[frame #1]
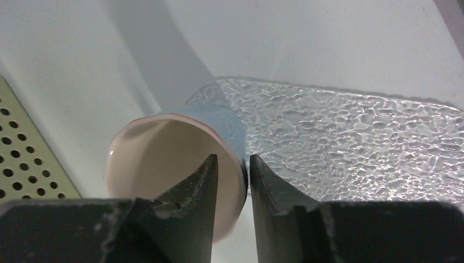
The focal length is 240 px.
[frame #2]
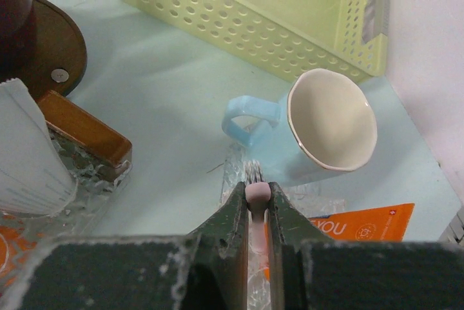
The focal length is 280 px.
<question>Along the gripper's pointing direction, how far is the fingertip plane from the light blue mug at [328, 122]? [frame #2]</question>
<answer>9.9 cm</answer>
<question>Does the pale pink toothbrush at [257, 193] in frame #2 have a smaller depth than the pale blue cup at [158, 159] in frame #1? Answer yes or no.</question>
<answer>yes</answer>
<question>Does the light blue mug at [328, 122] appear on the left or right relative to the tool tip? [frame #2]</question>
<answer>right</answer>
